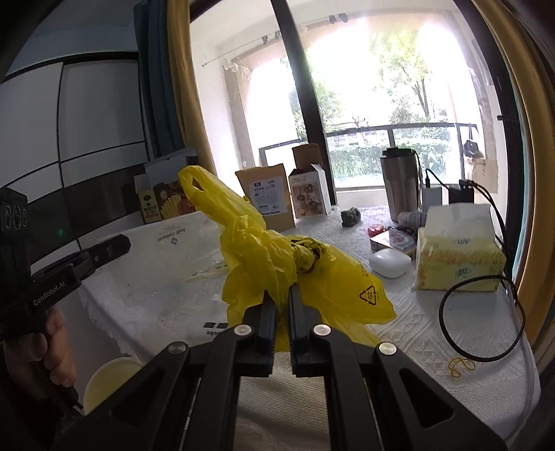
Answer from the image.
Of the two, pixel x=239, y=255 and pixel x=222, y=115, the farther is pixel x=222, y=115.
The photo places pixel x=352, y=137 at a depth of two hundred one centimetres.
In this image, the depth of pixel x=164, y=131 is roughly eighty-three centimetres.
